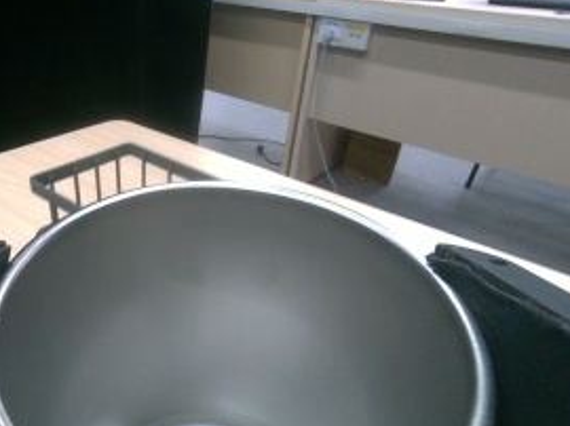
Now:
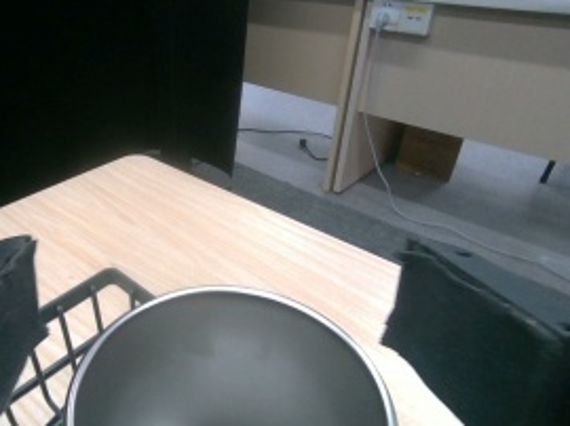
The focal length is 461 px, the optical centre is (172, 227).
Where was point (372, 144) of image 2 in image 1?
[321, 149]
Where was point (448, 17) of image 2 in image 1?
[382, 36]
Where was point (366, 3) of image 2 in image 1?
[314, 21]
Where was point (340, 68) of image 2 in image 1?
[293, 78]
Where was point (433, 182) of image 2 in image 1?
[375, 185]
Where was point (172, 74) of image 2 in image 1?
[143, 71]
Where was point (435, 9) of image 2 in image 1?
[372, 28]
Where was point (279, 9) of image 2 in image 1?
[239, 24]
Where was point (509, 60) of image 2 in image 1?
[433, 74]
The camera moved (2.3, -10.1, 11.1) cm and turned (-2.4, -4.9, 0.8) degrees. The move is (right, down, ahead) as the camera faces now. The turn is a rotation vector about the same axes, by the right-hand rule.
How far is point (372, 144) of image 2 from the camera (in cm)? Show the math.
Same point in image 1: (321, 149)
Lens distortion: small
With the camera's turn undone = (321, 149) rotated by (2.4, 4.9, -0.8) degrees = (366, 124)
Shift in y = 124 - 144 = -20 px
Pixels from centre = 124 - 227 = -103 px
Depth = (focal length * move down - pixels from centre * move ahead) / shift = (461 * (-10.1) - (-103) * 11.1) / (-20) = (-4656.1 - (-1143.3)) / (-20) = -3512.8 / (-20) = 175.6 cm
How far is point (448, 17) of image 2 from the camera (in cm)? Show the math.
Same point in image 1: (382, 36)
Lens distortion: small
With the camera's turn undone = (382, 36) rotated by (2.4, 4.9, -0.8) degrees = (433, 0)
Shift in y = 0 - 17 = -17 px
Pixels from centre = 0 - 227 = -227 px
Depth = (focal length * move down - pixels from centre * move ahead) / shift = (461 * (-10.1) - (-227) * 11.1) / (-17) = (-4656.1 - (-2519.7)) / (-17) = -2136.4 / (-17) = 125.7 cm
